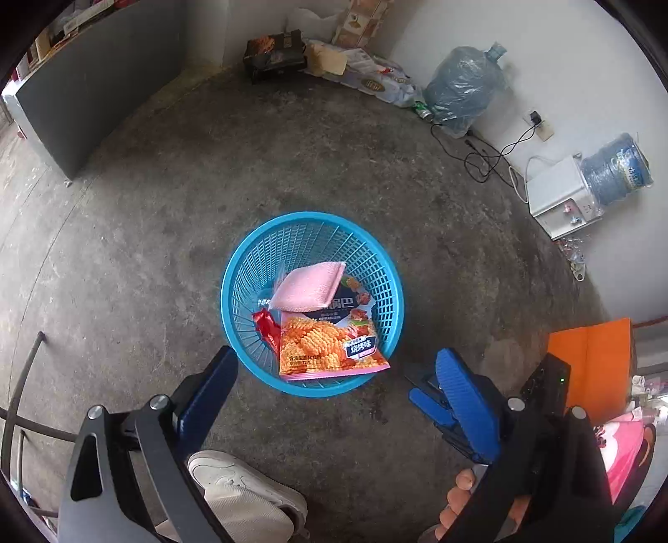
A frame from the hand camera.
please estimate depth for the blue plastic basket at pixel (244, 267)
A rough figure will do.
About 34 centimetres.
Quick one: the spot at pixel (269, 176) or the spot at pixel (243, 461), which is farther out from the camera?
The spot at pixel (269, 176).
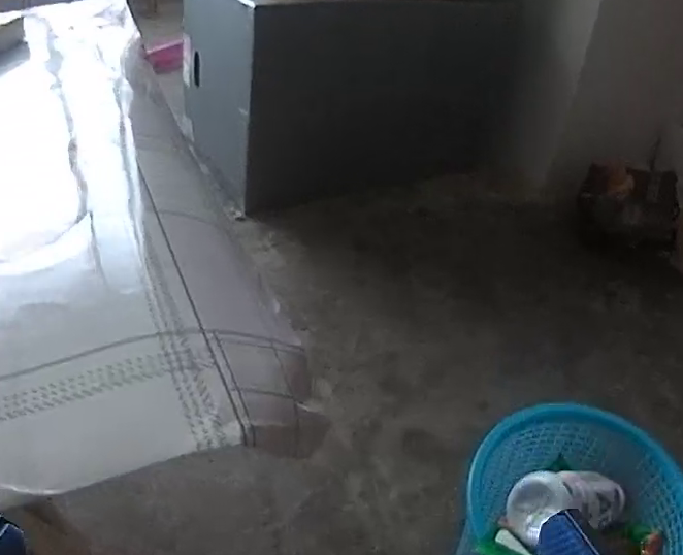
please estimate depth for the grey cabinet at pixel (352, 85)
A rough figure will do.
About 109 centimetres.
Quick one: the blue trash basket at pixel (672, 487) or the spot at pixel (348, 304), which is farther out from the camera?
The spot at pixel (348, 304).
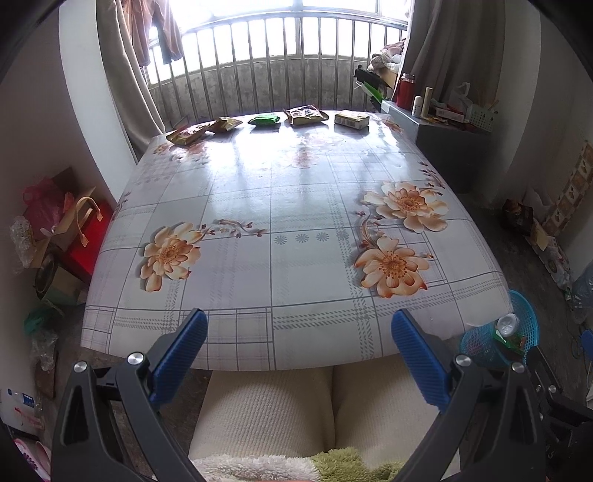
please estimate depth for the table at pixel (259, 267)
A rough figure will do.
About 25 centimetres.
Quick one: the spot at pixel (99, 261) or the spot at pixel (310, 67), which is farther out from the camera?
The spot at pixel (310, 67).
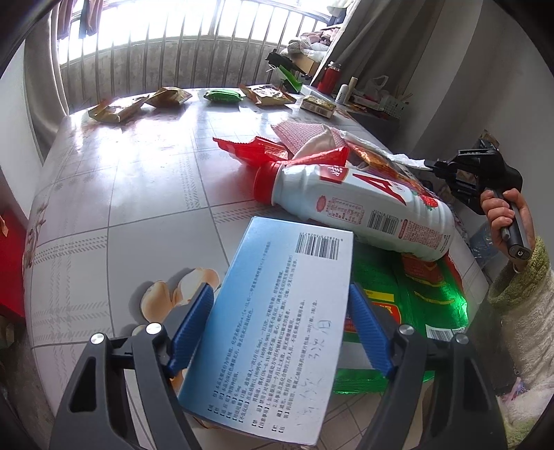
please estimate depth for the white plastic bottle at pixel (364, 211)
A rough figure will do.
About 16 centimetres.
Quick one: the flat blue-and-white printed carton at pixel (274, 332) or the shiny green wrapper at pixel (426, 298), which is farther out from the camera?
The shiny green wrapper.
